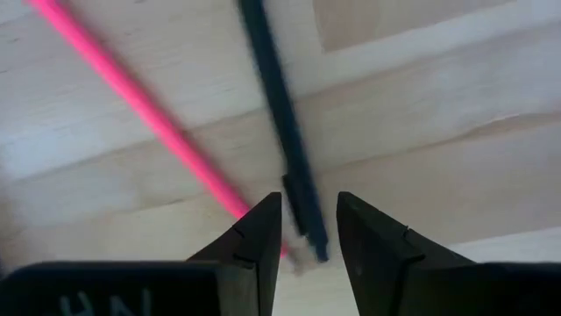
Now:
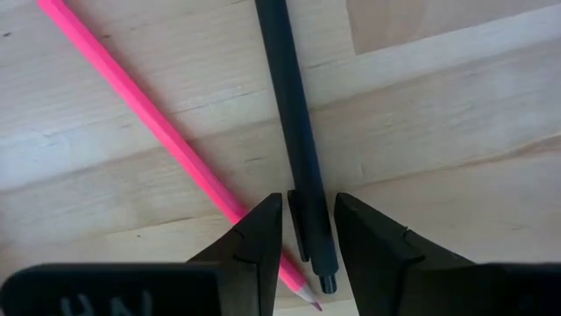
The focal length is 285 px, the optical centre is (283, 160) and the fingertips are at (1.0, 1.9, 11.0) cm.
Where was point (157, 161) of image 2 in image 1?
[154, 150]
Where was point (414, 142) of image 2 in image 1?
[379, 128]
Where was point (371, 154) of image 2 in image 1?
[343, 138]
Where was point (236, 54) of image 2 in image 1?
[221, 55]
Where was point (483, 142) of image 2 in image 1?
[434, 127]
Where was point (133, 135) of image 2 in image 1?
[133, 127]
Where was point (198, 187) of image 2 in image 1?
[191, 173]
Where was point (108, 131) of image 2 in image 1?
[110, 124]
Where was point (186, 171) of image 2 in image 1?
[180, 158]
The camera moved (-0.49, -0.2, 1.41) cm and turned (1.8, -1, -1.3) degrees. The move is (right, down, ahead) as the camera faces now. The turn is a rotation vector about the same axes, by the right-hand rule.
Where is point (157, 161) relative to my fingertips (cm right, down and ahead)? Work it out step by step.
Same point in image 1: (154, 150)
Lens distortion: small
Corrected for the turn = (154, 150) rotated by (-1.8, 1, 1.3) degrees = (160, 156)
Disparity in y = 156 − 161 = -5 px, too small to triangulate
Depth by eye ≈ 10.4 cm
Right of the camera = (x − centre x) × depth ÷ focal length = (157 − 283) × 10.4 ÷ 285 = -4.6 cm
Down from the camera = (y − centre y) × depth ÷ focal length = (161 − 160) × 10.4 ÷ 285 = 0.0 cm
From the fingertips = (right, down, depth) − fingertips = (-4.6, 0.0, 10.4) − (1.0, 1.9, 11.0) = (-5.6, -1.9, -0.6) cm
Between the fingers? no
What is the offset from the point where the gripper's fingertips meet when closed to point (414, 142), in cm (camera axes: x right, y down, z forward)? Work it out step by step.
Same point in image 1: (379, 128)
Lens distortion: small
Corrected for the turn = (379, 128) rotated by (-1.8, 1, 1.3) degrees = (385, 139)
Disparity in x = 385 − 414 = -29 px
Pixels from centre = 385 − 283 = 102 px
Depth = (focal length × move right − pixels from centre × move ahead) ÷ disparity = (285 × (-0.49) − 102 × 1.41) ÷ (-29) = (-139.65 − 143.82) ÷ (-29) = -283.47 ÷ (-29) = 9.8 cm
Right of the camera = (x − centre x) × depth ÷ focal length = (414 − 283) × 9.8 ÷ 285 = 4.5 cm
Down from the camera = (y − centre y) × depth ÷ focal length = (142 − 160) × 9.8 ÷ 285 = -0.6 cm
From the fingertips = (right, down, depth) − fingertips = (4.5, -0.6, 9.8) − (1.0, 1.9, 11.0) = (3.5, -2.5, -1.2) cm
Between the fingers? no
